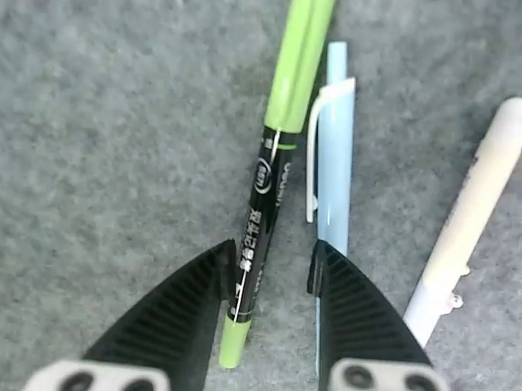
Question: longest dimension the light blue pen at (334,103)
Answer: I make the light blue pen at (334,103) about 6.8 cm.

Question: From this photo, how wide is the light blue pen at (334,103)?
Answer: Around 1.5 cm across.

